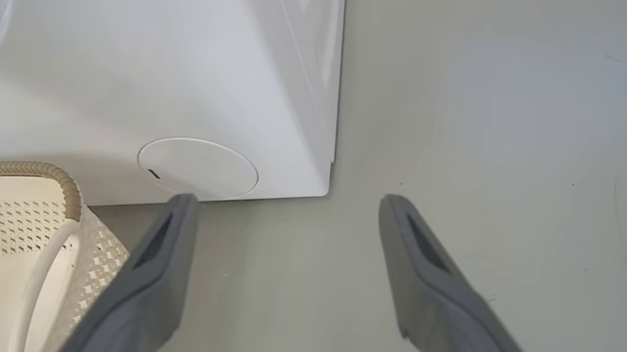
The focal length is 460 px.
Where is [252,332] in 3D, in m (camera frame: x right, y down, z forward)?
(-0.053, 0.133, 0.399)

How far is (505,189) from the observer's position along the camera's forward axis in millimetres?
409

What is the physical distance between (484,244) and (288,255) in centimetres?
16.6

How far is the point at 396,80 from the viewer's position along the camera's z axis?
497 mm

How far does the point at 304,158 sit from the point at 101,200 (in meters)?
0.247

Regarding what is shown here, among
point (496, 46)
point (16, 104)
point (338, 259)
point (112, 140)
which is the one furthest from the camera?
point (496, 46)

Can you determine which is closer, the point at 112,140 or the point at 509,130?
the point at 112,140

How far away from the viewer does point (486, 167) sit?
0.424 m

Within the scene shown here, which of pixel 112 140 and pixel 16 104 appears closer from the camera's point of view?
pixel 16 104

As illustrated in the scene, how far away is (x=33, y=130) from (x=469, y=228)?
1.229 ft

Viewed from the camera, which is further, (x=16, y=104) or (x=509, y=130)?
(x=509, y=130)

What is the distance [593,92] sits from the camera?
43.4 centimetres

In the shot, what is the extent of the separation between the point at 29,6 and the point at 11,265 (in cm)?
37.0

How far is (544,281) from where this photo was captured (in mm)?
366

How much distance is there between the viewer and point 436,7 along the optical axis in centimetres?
53.5

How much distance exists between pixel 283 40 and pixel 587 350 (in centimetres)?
29.7

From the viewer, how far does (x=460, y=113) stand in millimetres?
458

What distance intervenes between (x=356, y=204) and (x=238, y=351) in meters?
0.164

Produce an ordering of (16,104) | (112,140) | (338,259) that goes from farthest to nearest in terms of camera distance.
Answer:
(338,259)
(112,140)
(16,104)

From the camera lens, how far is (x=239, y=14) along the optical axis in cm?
24.3

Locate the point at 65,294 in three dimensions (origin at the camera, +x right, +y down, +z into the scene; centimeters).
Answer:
(-17.8, 8.6, 32.0)

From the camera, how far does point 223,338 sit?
0.401 metres

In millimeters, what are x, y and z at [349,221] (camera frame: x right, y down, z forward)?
(32, 41, 428)
